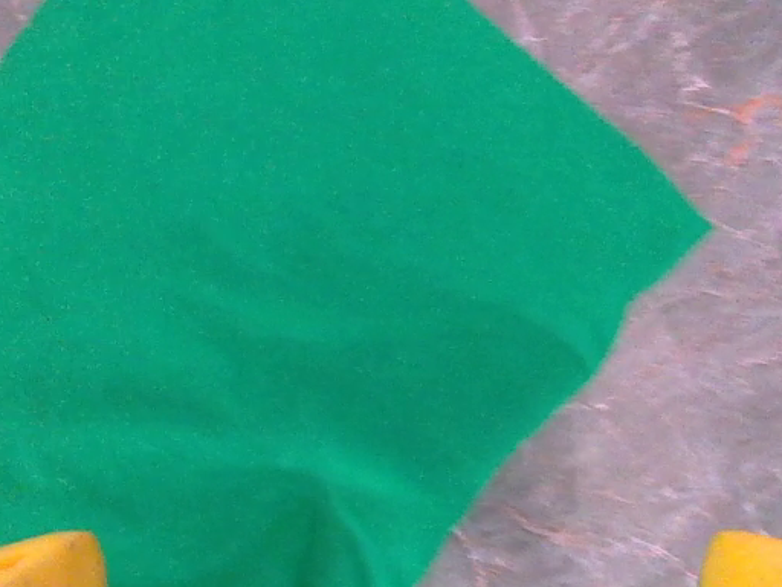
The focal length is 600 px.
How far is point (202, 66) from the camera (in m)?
0.222
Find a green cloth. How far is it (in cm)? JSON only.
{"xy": [269, 248], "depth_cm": 21.6}
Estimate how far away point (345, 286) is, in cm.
21.3
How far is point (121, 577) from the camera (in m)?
0.203
